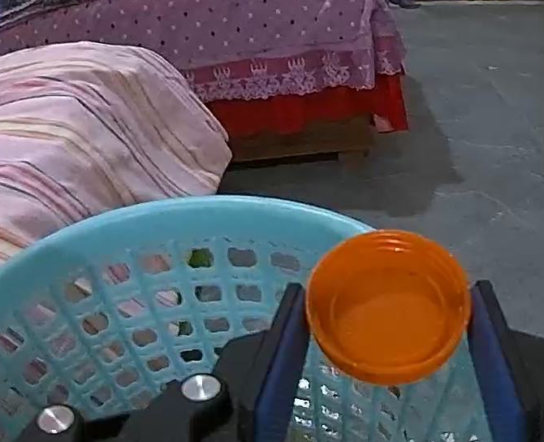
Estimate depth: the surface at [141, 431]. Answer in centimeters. 7.2 centimeters
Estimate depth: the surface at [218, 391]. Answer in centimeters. 8.1 centimeters
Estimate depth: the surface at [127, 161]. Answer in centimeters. 43.7 centimeters
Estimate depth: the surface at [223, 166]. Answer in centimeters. 58.8 centimeters
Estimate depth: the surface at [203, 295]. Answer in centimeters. 27.4 centimeters
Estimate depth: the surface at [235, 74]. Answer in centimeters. 93.8 centimeters
